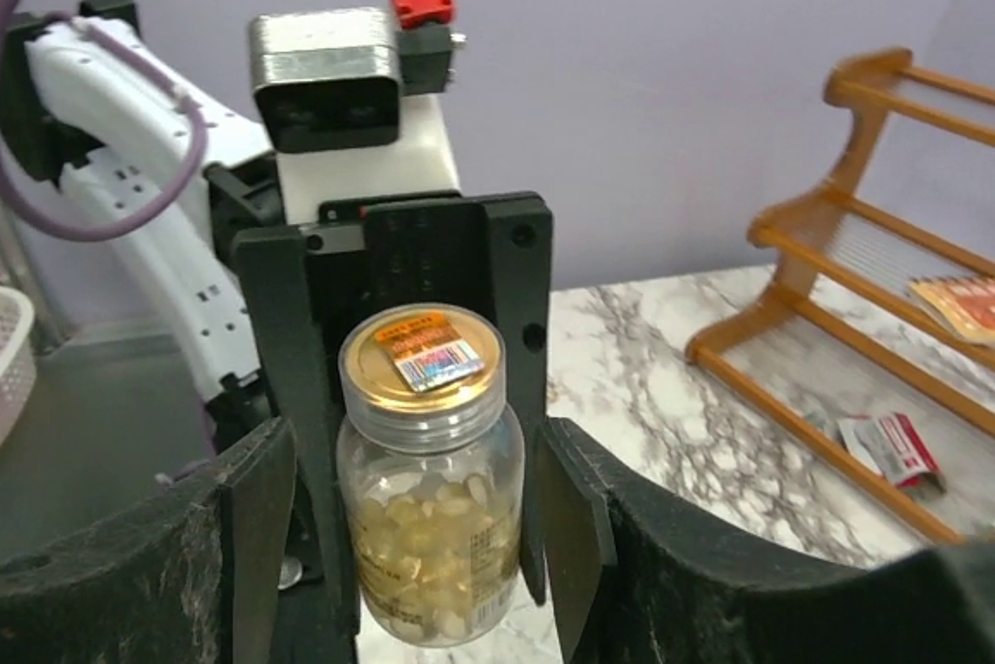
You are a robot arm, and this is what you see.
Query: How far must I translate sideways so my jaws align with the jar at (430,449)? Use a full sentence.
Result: Seen from the wrist camera, the jar at (430,449) is offset from the fingertips by 0.3 centimeters to the right.
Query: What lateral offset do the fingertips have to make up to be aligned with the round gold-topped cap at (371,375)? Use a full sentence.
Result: The left/right gap between the gripper fingers and the round gold-topped cap at (371,375) measures 1.0 centimeters to the left.
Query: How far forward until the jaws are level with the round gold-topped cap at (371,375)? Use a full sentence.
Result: The remaining forward travel before the fingers are even with the round gold-topped cap at (371,375) is 1.2 centimeters.
